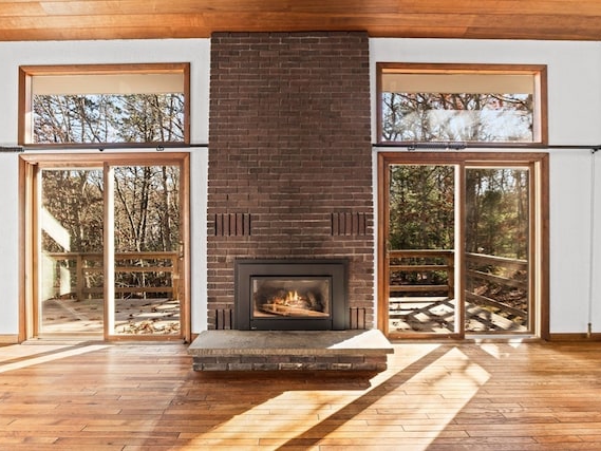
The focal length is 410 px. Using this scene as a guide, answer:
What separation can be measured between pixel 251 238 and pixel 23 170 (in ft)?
8.34

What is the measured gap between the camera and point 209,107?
416 centimetres

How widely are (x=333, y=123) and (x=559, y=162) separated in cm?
245

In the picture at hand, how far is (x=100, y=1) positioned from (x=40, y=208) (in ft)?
7.26

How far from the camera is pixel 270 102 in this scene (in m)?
4.10

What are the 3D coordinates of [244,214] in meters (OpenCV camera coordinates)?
(-0.56, -0.11, 4.07)

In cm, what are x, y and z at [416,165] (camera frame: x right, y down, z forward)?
(123, -64, 437)

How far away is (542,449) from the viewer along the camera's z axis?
230 centimetres

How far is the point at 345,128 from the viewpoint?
13.5 feet

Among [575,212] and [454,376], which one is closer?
[454,376]

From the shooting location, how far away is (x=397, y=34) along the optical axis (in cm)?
424

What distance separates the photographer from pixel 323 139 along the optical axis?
13.5ft

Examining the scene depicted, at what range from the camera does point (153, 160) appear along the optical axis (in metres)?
4.26

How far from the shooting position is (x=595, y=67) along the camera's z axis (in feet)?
14.5

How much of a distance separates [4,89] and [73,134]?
837mm

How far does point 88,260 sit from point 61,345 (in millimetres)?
905

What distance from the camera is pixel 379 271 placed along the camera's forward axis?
4.29 meters

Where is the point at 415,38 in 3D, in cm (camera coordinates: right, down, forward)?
(121, -196, 431)

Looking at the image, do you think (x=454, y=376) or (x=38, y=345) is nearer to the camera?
(x=454, y=376)

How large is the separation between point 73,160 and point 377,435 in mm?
3909
